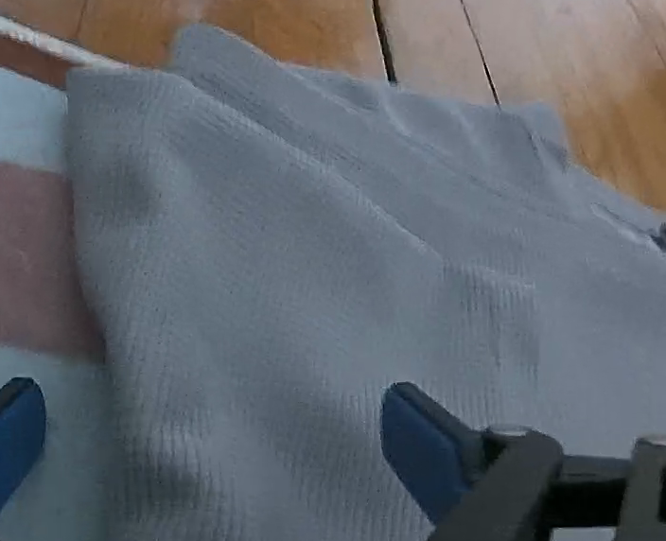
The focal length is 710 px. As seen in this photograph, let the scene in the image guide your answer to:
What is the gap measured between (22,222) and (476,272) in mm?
152

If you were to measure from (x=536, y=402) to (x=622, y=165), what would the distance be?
0.234 meters

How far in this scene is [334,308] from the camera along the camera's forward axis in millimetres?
205

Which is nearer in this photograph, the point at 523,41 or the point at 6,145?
the point at 6,145

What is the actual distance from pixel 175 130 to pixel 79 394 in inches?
3.23

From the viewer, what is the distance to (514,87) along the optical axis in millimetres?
384

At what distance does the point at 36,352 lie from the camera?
0.162 meters

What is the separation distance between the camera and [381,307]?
0.708 feet

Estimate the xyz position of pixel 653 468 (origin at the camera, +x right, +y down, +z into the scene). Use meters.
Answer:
(0.047, 0.028, 0.092)

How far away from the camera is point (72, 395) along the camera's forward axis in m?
0.157

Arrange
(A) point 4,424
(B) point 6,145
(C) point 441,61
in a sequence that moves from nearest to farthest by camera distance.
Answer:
(A) point 4,424
(B) point 6,145
(C) point 441,61

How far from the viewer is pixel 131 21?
0.261 m

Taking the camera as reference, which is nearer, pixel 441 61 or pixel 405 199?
pixel 405 199

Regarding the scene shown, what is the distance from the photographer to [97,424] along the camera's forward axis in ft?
0.506

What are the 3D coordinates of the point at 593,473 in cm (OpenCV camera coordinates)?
(3.8, 2.9, 9.3)

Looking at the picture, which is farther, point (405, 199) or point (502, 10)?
point (502, 10)

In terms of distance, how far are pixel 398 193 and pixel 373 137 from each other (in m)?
0.024

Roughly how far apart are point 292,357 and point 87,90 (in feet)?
0.328

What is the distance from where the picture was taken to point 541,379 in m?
0.239

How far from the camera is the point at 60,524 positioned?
0.456ft

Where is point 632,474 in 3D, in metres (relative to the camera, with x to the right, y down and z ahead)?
(0.044, 0.029, 0.092)

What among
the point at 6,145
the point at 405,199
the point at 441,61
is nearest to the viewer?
the point at 6,145

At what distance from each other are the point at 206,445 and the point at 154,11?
0.190 meters
